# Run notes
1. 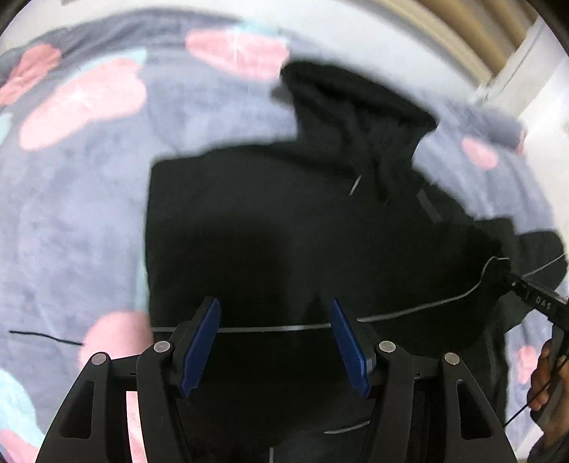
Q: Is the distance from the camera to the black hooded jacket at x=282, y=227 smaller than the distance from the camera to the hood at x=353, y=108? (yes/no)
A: Yes.
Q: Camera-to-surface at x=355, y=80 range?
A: About 0.326 metres.
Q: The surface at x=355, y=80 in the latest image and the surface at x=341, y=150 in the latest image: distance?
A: About 0.165 metres.
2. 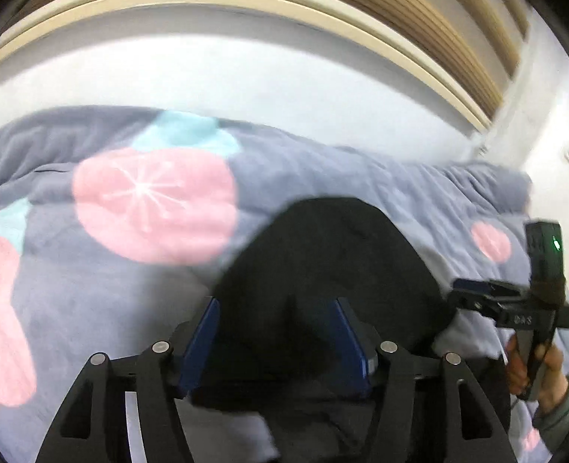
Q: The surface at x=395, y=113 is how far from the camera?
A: About 0.481 metres.
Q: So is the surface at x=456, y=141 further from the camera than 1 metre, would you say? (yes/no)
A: No.
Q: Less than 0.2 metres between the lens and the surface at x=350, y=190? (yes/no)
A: No.
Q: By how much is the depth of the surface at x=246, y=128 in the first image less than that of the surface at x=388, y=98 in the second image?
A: 0.137 metres.
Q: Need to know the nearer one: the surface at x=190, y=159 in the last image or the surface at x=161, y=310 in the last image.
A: The surface at x=161, y=310 in the last image.
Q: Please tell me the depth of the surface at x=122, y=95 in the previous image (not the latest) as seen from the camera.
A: About 0.257 metres.
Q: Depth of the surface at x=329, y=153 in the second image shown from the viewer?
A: About 0.415 metres.
